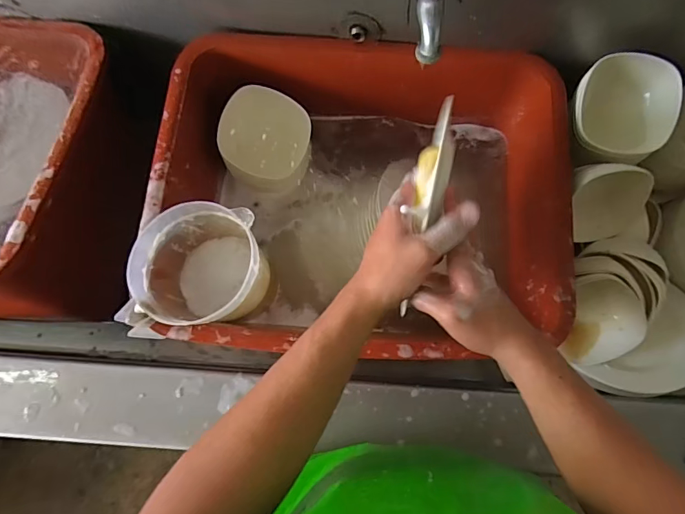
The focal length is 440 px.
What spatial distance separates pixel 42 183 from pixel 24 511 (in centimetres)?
118.0

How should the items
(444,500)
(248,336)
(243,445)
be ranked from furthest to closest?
(248,336) > (243,445) > (444,500)

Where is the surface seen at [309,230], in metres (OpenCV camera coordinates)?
(-0.052, -0.043, 0.721)

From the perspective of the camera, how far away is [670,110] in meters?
0.56

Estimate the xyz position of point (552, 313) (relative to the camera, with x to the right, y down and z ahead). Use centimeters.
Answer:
(26.3, 7.1, 52.7)

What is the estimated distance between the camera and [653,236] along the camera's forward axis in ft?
2.13

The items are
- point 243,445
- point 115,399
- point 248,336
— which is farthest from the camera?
point 115,399

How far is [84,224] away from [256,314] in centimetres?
28.3

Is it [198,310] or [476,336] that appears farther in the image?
[198,310]

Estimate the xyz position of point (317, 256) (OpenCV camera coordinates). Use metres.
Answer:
(-0.038, -0.001, 0.710)

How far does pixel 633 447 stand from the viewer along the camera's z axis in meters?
0.30

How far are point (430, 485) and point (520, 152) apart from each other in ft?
1.76

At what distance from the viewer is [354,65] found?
2.158 feet

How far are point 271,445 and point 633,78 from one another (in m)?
0.65

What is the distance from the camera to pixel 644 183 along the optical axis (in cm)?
58.2

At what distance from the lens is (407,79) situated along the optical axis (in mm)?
665

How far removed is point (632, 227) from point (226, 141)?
62.7 cm

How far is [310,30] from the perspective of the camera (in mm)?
635

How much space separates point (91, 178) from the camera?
0.66m

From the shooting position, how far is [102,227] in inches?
28.26

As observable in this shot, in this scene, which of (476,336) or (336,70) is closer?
(476,336)

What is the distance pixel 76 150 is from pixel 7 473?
1.13m

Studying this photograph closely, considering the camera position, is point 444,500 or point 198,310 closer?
point 444,500
